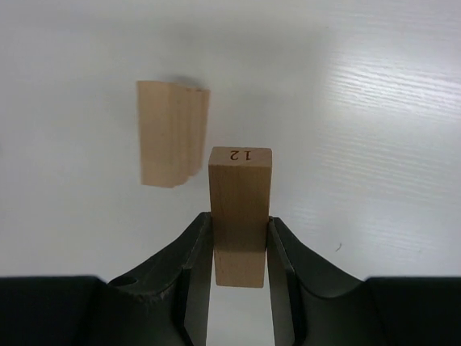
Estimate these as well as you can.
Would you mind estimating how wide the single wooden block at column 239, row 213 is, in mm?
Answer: approx. 24 millimetres
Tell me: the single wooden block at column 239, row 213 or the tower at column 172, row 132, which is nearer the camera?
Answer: the single wooden block
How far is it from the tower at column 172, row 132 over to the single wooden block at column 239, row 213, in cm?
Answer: approx. 12.0 centimetres
